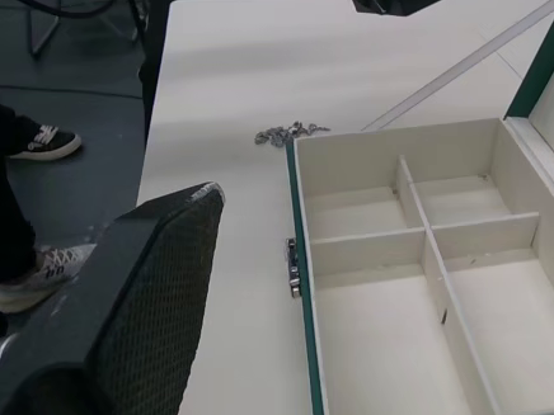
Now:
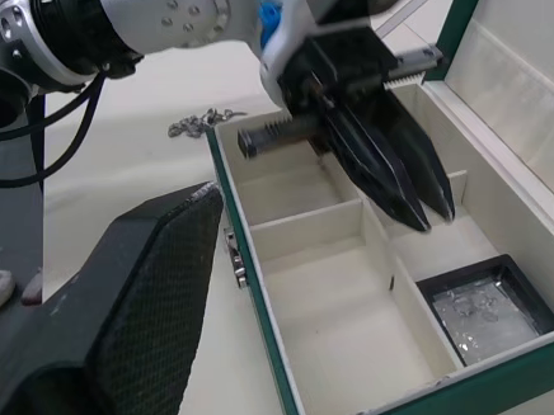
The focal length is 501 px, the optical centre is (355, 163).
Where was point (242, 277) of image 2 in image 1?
[295, 287]
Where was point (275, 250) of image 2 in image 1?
[334, 266]
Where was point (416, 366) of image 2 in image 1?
[455, 405]
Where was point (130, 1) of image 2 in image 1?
moved
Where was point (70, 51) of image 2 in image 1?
moved
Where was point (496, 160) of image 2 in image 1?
out of view
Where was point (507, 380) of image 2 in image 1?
out of view
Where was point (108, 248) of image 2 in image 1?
on the gripper
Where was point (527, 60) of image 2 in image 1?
out of view
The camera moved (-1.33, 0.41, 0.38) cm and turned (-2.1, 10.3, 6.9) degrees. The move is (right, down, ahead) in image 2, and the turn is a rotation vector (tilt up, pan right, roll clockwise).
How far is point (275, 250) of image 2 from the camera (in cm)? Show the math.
Match in image 1: (334, 266)
Lens distortion: small
Without the rotation = (334, 266) rotated by (2.1, -10.3, -6.9) degrees = (255, 256)
Disparity in x = 255 - 275 = -20 px
Pixels from centre = 255 - 355 = -100 px
Depth = (focal length * move right - pixels from centre * move ahead) / disparity = (501 * (-1.33) - (-100) * 0.38) / (-20) = (-666.33 - (-38)) / (-20) = -628.33 / (-20) = 31.4 cm
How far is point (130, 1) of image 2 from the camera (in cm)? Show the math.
Match in image 1: it moved, so can't triangulate
Depth by eye ~ 26.0 cm
